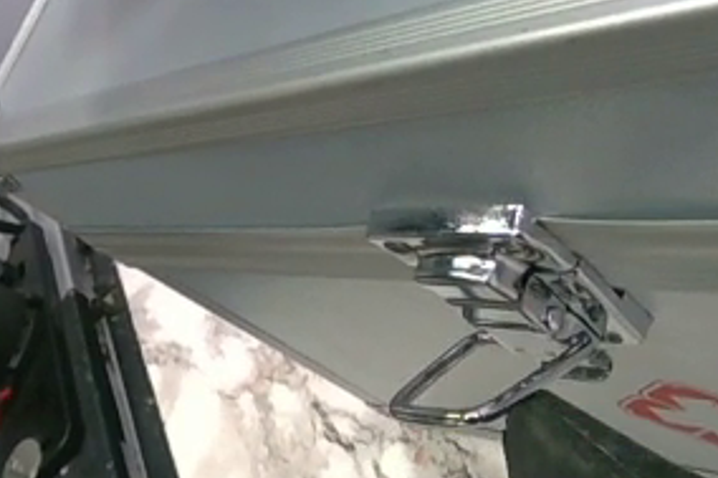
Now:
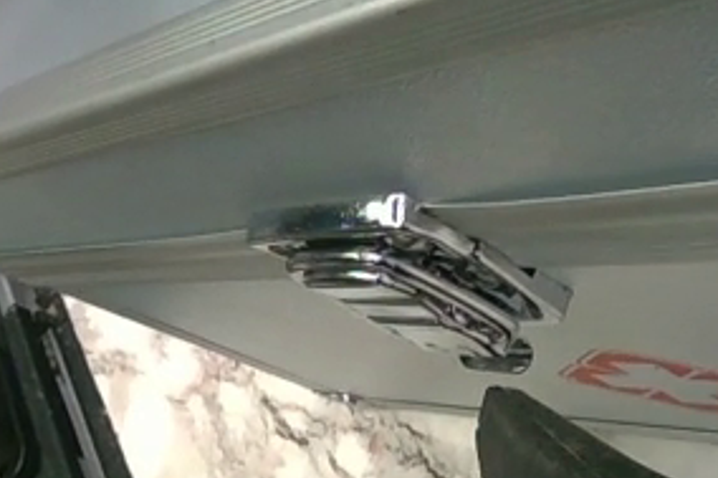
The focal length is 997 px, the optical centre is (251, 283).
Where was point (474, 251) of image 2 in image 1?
[574, 267]
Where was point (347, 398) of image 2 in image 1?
[394, 412]
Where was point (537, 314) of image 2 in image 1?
[616, 337]
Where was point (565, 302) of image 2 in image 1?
[646, 326]
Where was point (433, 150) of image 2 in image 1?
[563, 165]
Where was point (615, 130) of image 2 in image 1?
out of view
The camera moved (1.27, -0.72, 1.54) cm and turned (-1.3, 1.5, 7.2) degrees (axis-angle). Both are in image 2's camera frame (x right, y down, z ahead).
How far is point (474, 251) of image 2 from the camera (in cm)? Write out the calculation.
Match in image 1: (574, 267)
Lens distortion: small
Without the rotation = (574, 267) rotated by (1.3, -1.5, -7.2) degrees = (540, 206)
Parallax in x = 540 - 474 = 66 px
Pixels from centre = 540 - 251 = 289 px
Depth = (focal length * move right - pixels from centre * move ahead) / parallax = (997 * 1.27 - 289 * 1.54) / 66 = (1266.19 - 445.06) / 66 = 821.13 / 66 = 12.4 cm
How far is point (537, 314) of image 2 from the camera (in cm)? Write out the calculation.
Match in image 1: (616, 337)
Lens distortion: small
Without the rotation = (616, 337) rotated by (1.3, -1.5, -7.2) degrees = (589, 270)
Parallax in x = 589 - 537 = 52 px
Pixels from centre = 589 - 251 = 338 px
Depth = (focal length * move right - pixels from centre * move ahead) / parallax = (997 * 1.27 - 338 * 1.54) / 52 = (1266.19 - 520.52) / 52 = 745.67 / 52 = 14.3 cm
